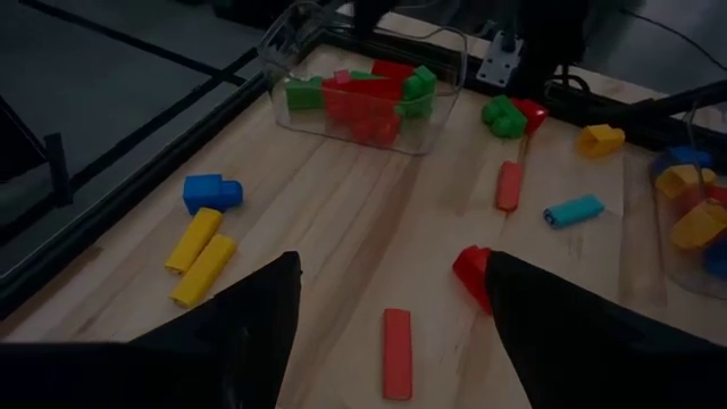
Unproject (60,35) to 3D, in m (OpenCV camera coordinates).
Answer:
(-1.774, -0.999, 2.116)

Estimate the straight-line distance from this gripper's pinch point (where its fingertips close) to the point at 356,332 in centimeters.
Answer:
25.6

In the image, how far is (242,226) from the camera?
1.333ft

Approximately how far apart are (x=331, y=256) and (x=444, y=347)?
145mm

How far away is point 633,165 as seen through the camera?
527 mm

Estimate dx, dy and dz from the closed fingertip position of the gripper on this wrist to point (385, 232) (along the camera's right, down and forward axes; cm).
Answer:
(1.2, 0.9, 30.9)

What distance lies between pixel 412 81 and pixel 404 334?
0.34m

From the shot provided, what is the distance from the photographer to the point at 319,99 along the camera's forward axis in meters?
0.46

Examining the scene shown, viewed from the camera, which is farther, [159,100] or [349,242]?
[159,100]

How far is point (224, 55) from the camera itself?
2126 mm

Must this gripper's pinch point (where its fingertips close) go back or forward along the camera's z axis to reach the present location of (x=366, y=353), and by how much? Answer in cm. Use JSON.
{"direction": "forward", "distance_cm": 22.4}

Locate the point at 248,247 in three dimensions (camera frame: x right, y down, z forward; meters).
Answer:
(-0.125, 0.042, 0.391)

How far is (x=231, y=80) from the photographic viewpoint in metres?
1.98

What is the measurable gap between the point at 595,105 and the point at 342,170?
1.390ft

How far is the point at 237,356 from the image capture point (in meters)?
0.07

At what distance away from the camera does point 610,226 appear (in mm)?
452

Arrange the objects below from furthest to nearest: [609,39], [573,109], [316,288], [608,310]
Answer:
[609,39] > [573,109] > [316,288] > [608,310]

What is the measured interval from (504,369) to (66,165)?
183.7cm

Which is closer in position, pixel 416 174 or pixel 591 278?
pixel 591 278

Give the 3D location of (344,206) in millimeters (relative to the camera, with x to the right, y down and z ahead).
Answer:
(-25, -2, 437)

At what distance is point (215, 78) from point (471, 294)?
200.5cm

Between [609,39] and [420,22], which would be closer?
[420,22]

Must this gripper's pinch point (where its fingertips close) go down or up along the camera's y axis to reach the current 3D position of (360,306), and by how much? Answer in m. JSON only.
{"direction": "down", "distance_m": 0.078}

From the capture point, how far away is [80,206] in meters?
1.39

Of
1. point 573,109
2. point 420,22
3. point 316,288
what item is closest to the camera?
point 316,288

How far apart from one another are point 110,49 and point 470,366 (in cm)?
255.9

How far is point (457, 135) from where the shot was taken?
53.5cm
